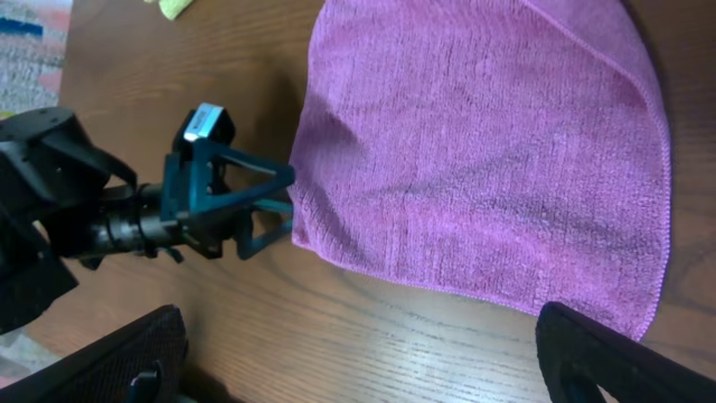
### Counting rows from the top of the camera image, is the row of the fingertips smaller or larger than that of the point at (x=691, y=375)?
The row number is smaller for the fingertips.

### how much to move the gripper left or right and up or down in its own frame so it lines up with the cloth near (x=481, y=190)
It's 9.3 centimeters right and 3.5 centimeters down in the gripper's frame.

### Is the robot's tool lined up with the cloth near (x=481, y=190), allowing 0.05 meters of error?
Nope.

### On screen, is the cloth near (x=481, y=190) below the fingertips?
Nope.

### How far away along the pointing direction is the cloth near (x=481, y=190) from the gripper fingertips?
The cloth near (x=481, y=190) is 17.8 centimeters ahead.

